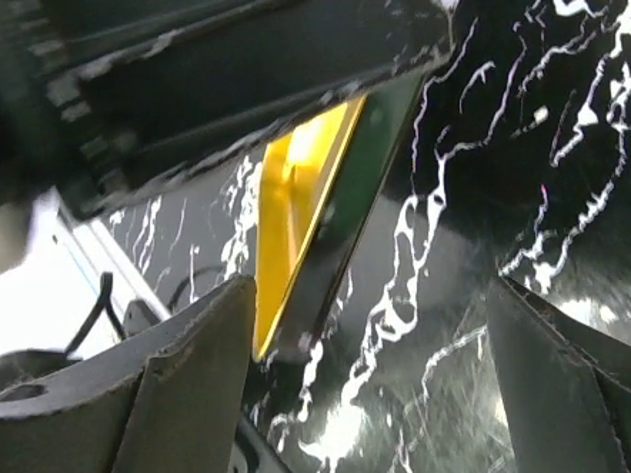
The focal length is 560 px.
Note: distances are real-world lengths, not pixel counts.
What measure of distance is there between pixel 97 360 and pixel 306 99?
0.060 m

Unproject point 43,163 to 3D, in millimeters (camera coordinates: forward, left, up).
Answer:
(87, 40, 11)

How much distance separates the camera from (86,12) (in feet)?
0.294

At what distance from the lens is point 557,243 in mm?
232

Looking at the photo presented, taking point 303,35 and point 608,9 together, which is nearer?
point 303,35

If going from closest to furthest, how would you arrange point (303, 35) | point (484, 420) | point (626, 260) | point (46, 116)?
1. point (46, 116)
2. point (303, 35)
3. point (626, 260)
4. point (484, 420)

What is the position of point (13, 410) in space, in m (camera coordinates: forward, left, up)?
(0.071, 0.036, -0.021)

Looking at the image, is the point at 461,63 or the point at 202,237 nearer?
the point at 461,63

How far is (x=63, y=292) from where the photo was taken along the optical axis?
2.090ft

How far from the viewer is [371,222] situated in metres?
0.312

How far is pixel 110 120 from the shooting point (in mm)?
96

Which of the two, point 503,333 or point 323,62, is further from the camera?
point 503,333

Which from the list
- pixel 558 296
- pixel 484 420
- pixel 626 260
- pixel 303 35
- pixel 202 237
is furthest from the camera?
pixel 202 237

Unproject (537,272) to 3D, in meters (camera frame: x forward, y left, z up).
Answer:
(0.239, -0.098, -0.016)

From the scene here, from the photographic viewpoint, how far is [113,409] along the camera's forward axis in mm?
75

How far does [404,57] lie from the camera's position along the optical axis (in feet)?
0.378

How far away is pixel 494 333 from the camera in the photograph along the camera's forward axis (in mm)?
139

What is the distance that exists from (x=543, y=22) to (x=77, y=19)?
8.36 inches

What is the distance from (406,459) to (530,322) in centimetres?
21.1

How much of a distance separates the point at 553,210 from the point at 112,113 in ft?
0.637

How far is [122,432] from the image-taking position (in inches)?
3.01
